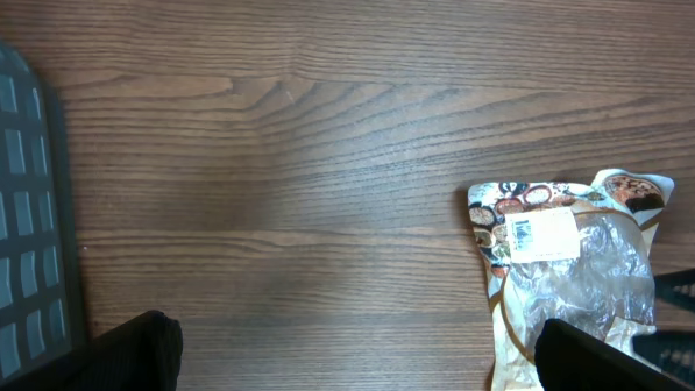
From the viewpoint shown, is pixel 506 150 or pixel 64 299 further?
pixel 506 150

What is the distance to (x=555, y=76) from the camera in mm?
324

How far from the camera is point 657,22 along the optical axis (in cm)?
33.0

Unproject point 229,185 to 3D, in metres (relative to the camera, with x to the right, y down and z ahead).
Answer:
(-0.094, -0.008, 0.305)

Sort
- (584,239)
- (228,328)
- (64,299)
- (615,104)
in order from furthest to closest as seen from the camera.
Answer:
1. (615,104)
2. (228,328)
3. (584,239)
4. (64,299)

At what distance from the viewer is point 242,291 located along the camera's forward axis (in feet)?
1.011

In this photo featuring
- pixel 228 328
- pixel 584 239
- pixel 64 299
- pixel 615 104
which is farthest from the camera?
pixel 615 104

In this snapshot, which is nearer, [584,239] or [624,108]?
[584,239]

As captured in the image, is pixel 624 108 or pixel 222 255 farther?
pixel 624 108

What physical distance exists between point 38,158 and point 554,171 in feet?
1.271

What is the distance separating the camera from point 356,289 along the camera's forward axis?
1.034ft

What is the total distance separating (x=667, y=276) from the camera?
10.91 inches

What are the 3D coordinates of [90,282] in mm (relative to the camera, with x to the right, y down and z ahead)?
(-203, 68, 299)

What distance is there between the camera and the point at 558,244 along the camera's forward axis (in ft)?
0.926

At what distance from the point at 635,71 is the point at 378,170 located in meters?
0.248

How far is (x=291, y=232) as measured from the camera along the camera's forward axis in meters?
0.310

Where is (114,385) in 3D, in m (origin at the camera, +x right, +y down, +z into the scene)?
(-0.046, 0.038, 0.074)

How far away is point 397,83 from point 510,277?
0.597ft

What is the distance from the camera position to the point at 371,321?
31.7 centimetres

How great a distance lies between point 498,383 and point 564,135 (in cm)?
22.4

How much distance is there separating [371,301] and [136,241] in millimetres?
195

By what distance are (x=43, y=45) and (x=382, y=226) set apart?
0.971ft

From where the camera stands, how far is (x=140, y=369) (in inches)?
3.26
